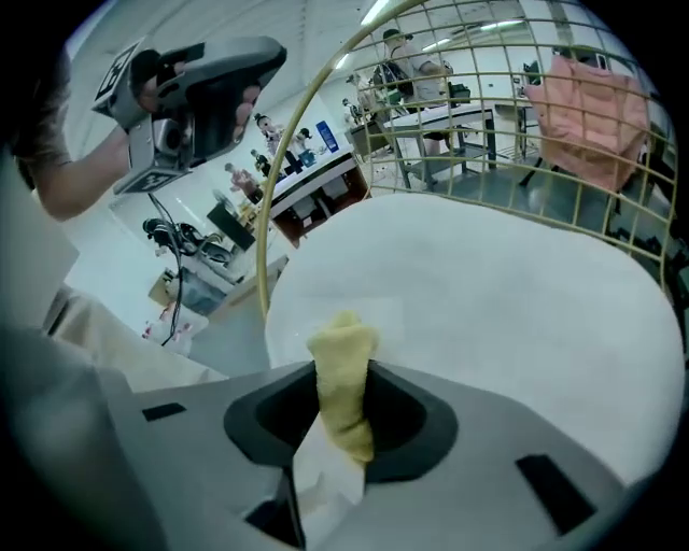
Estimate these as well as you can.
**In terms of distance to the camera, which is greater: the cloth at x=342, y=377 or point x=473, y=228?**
Point x=473, y=228

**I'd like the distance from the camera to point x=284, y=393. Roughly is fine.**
~7 cm

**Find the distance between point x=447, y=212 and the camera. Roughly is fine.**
~17 cm

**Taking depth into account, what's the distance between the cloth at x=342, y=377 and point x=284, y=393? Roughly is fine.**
~4 cm

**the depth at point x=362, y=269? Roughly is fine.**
~17 cm

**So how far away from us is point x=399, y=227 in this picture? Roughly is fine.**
~18 cm

